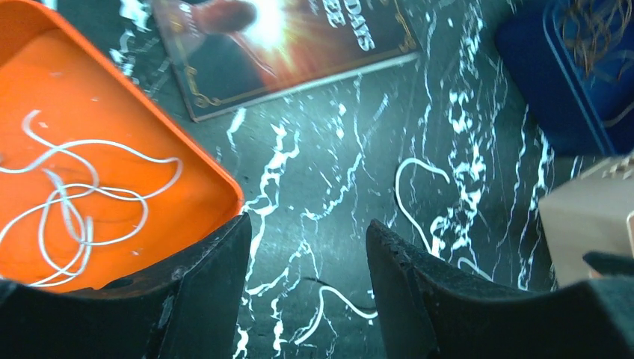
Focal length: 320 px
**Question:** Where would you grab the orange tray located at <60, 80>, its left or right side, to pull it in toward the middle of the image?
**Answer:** Right

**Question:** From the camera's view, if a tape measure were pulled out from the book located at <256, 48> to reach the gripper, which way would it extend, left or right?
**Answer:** Right

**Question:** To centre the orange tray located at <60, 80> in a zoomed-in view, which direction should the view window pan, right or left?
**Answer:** Left

